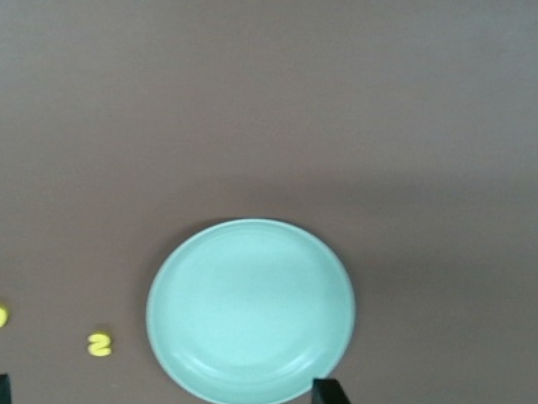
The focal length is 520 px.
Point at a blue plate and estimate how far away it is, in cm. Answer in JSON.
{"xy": [251, 310], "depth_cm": 51.4}
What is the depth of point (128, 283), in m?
0.513
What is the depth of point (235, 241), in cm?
49.7
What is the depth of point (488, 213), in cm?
49.4
